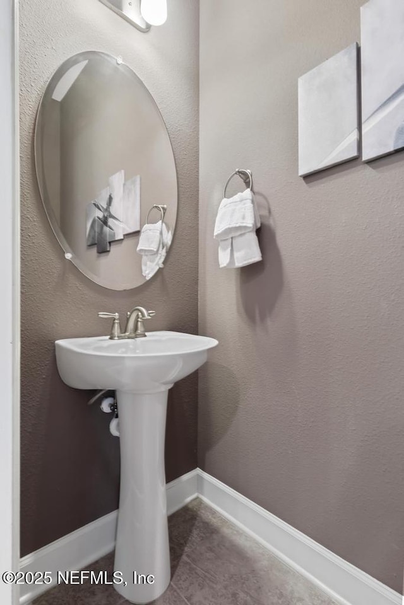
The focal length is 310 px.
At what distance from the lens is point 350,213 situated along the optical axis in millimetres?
1017

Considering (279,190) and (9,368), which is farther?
(279,190)

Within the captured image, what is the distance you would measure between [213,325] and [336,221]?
73 centimetres

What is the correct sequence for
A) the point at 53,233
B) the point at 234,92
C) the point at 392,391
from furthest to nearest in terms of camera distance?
the point at 234,92
the point at 53,233
the point at 392,391

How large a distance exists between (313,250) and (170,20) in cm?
134

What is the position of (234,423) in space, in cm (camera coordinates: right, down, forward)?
(15, 55, 140)

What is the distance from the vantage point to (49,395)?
109 centimetres

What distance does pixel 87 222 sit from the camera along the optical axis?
3.98ft

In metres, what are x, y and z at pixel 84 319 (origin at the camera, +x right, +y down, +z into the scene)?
(-0.46, 0.06, 1.18)

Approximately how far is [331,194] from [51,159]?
1.00m

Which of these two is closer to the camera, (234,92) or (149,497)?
(149,497)

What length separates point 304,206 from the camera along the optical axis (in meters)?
1.14

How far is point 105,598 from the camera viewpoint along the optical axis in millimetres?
1048

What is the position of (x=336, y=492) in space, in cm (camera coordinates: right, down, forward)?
(46, 65, 105)

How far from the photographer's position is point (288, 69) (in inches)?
46.9

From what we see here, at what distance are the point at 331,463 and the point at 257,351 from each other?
0.48 meters

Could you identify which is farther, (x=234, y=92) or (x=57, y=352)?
(x=234, y=92)

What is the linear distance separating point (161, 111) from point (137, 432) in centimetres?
140

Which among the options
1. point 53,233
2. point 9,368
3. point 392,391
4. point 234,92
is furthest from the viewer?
point 234,92

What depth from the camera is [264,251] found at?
4.19ft

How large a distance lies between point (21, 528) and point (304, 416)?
1057 millimetres

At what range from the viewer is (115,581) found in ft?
3.57

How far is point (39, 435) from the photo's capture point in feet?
3.51
